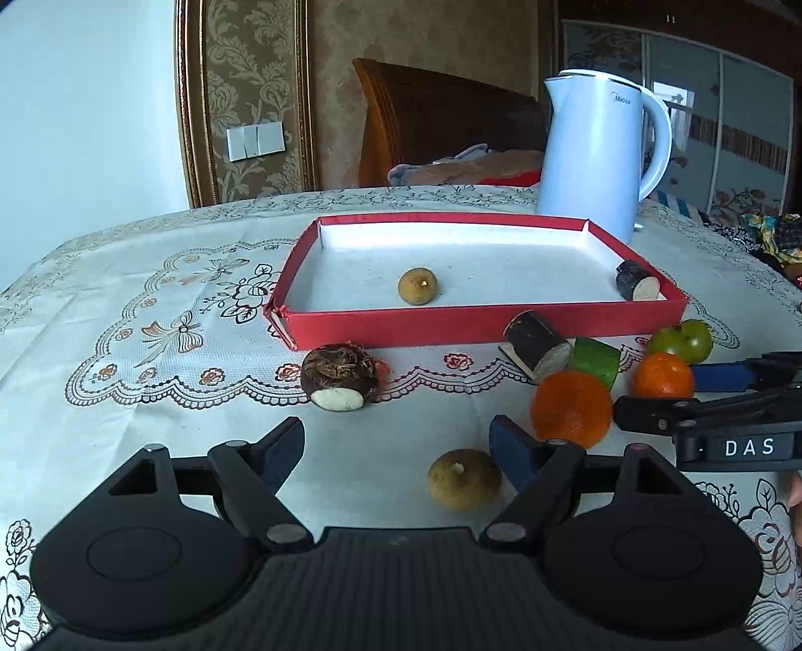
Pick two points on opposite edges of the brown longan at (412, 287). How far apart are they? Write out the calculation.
Physical size ≈ 3.0 cm
Opposite edges: (398, 291), (437, 282)
Apparent size = √((437 - 398)² + (291 - 282)²) = 40 px
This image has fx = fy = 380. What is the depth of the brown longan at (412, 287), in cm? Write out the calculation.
Depth = focal length · physical size / apparent size = 380 · 3.0 / 40 = 28.5 cm
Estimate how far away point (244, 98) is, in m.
0.780
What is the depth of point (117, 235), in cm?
52.5
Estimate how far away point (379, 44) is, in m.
1.084
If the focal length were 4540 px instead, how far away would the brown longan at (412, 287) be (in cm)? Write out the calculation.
Depth = focal length · physical size / apparent size = 4540 · 3.0 / 40 = 340.5 cm
